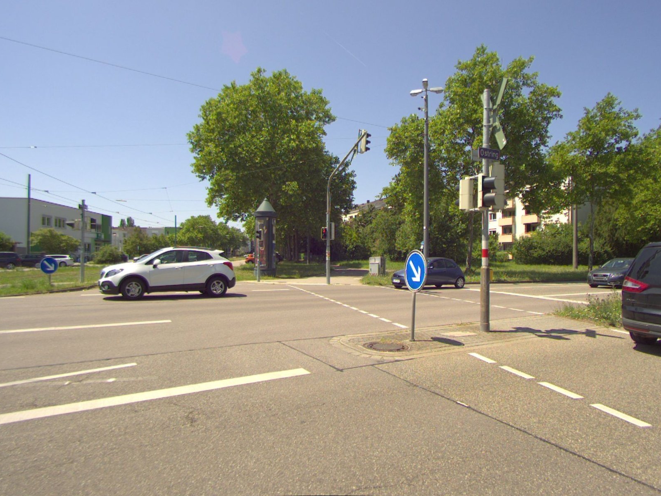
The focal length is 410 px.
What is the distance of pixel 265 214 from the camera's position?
92.6 feet

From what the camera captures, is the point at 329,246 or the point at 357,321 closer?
the point at 357,321

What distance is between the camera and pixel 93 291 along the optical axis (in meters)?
13.6

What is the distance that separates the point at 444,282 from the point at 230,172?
18.5 m

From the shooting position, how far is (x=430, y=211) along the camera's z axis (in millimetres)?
48929

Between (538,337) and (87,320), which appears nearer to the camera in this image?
(538,337)

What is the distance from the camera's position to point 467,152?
296 inches

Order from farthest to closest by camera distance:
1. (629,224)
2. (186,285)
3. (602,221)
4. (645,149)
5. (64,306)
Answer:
(602,221)
(629,224)
(645,149)
(186,285)
(64,306)

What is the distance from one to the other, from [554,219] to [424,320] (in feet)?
196

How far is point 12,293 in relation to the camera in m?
12.7

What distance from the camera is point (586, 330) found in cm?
734

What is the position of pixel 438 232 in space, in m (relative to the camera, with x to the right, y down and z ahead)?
(11.96, -1.72, 45.31)

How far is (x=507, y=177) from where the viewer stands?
29231mm

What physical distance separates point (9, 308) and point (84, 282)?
24.2 ft

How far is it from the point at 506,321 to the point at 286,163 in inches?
1320

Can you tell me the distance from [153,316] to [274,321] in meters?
2.70

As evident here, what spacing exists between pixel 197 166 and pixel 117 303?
2226 centimetres

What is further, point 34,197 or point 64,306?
point 34,197

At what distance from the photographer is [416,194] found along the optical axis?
85.9 feet

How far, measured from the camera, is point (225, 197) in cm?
3893

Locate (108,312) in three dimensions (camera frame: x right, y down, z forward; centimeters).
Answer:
(-492, 138, 899)

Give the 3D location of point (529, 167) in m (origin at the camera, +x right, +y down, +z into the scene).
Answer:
(13.14, -5.12, 27.01)

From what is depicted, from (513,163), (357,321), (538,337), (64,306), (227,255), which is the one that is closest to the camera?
(538,337)
